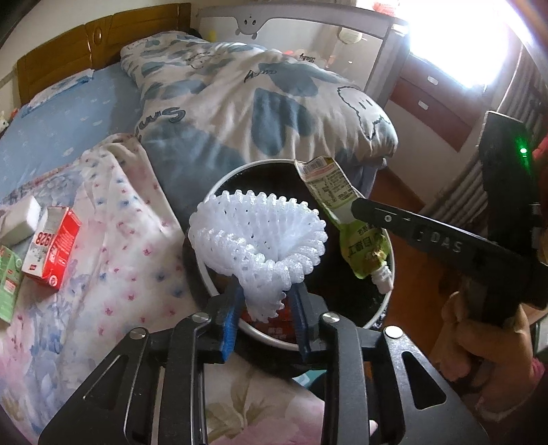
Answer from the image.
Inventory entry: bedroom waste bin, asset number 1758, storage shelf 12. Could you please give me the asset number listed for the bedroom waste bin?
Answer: Asset number 1758.
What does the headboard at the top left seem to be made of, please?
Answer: Wood, it seems.
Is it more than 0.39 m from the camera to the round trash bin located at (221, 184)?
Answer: No
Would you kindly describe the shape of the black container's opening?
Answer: The opening is round.
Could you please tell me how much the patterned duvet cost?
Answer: Can't tell from the photo.
